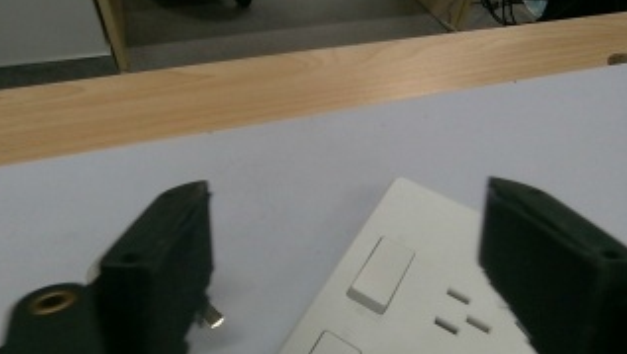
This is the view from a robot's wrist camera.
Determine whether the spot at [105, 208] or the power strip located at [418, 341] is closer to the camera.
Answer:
The power strip located at [418, 341] is closer to the camera.
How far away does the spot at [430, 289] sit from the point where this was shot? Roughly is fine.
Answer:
Looks like 150 mm.
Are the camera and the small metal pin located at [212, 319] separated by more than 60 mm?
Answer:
yep
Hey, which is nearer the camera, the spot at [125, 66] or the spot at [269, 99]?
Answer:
The spot at [269, 99] sits closer.
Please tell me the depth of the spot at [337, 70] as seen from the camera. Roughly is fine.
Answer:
317 mm.
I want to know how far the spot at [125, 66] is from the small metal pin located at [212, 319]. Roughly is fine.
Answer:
Estimated: 1318 mm.
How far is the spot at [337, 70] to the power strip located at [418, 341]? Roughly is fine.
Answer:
Estimated: 223 mm.
